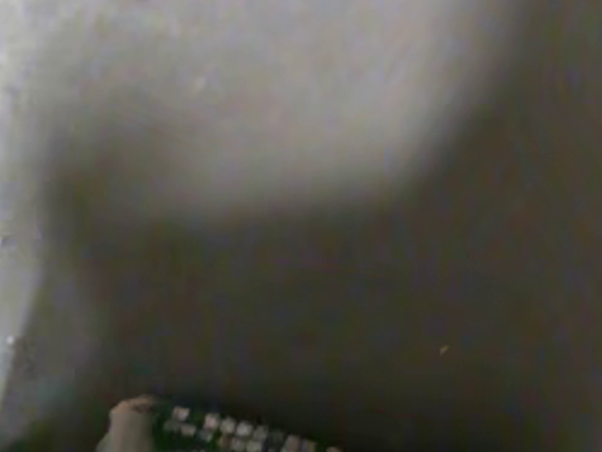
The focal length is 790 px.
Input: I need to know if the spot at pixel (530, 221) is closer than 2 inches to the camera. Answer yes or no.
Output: No
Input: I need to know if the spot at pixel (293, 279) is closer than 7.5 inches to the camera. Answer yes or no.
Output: Yes
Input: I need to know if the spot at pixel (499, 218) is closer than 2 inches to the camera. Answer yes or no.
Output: No
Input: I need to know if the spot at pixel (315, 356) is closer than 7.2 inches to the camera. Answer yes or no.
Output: Yes
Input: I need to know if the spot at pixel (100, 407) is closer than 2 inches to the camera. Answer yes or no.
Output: No
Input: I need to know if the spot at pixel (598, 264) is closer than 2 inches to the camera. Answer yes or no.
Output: No
